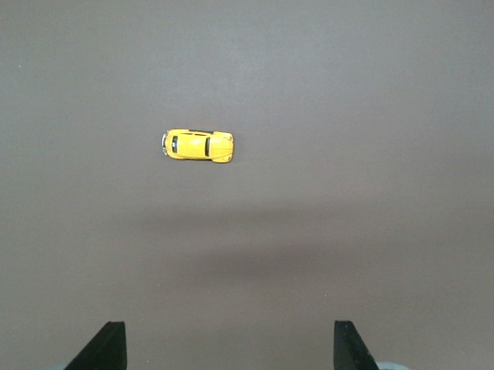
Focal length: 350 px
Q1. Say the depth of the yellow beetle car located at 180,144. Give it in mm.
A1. It's about 544mm away.

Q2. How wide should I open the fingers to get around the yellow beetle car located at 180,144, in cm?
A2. About 4.4cm, judging by the image.

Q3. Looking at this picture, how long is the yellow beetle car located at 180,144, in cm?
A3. around 11.1cm

